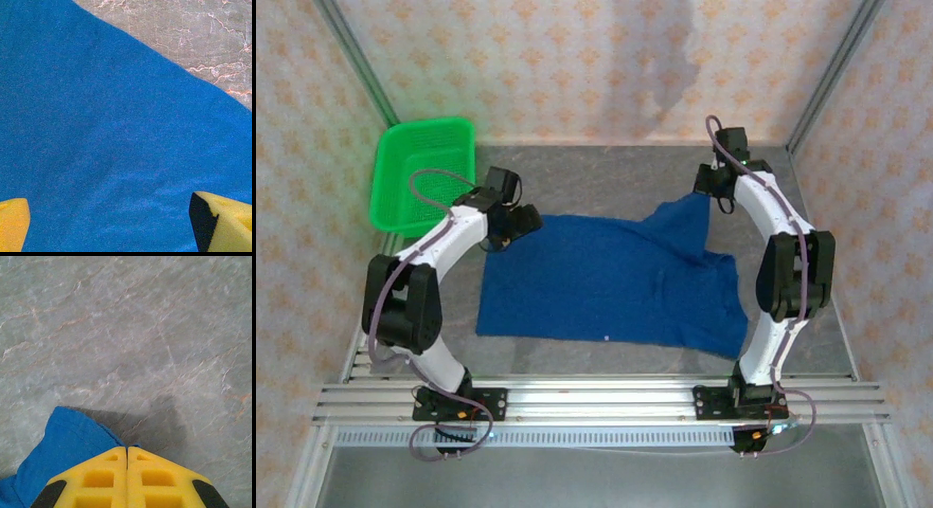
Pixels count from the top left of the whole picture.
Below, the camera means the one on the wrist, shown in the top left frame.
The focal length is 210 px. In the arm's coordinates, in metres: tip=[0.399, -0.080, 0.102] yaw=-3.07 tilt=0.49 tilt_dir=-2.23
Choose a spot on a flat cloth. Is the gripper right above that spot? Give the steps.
Flat cloth: pixel (98, 131)
Spot straight below the gripper: (75, 158)
Offset right in the picture ≈ 0.020 m
Offset up in the picture ≈ 0.023 m
Picture right, in the arm's axes = (cos(yaw), sin(yaw)) = (cos(-3.07), sin(-3.07)) = (-0.997, -0.072)
Picture up, in the arm's axes = (-sin(yaw), cos(yaw)) = (0.072, -0.997)
Move = offset right × picture right + offset up × picture up = 0.020 × (-0.997, -0.072) + 0.023 × (0.072, -0.997) = (-0.018, -0.024) m
New position = tip + move = (0.399, -0.080) + (-0.018, -0.024) = (0.381, -0.104) m
Length of the move = √((-0.018)² + (-0.024)²) = 0.030 m
Lined up (within 0.02 m)? 0.030 ≥ 0.02, so no
